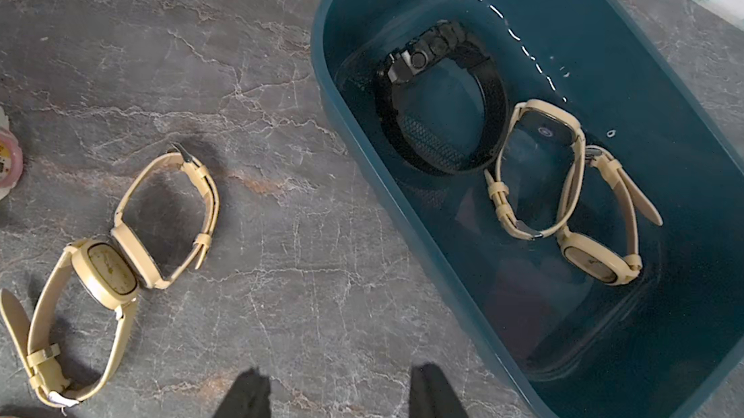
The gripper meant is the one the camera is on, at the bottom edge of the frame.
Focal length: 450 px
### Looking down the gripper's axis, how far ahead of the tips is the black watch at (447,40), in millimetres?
184 millimetres from the fingertips.

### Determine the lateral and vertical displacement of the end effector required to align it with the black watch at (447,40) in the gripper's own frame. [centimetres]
It's 5.8 centimetres to the right and 2.6 centimetres up.

